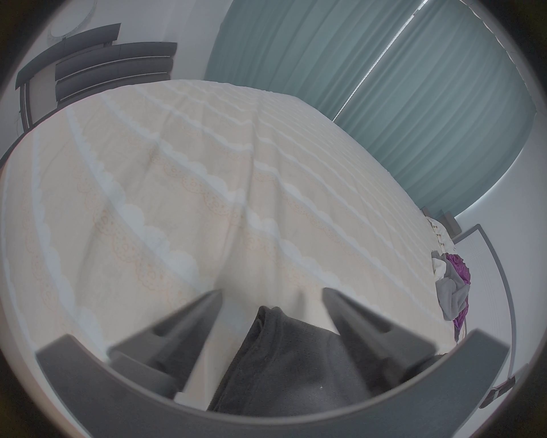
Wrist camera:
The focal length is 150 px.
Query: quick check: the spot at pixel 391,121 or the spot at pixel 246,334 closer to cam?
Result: spot at pixel 246,334
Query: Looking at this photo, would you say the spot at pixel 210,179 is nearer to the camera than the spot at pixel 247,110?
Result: yes
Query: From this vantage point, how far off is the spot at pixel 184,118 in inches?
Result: 7.3
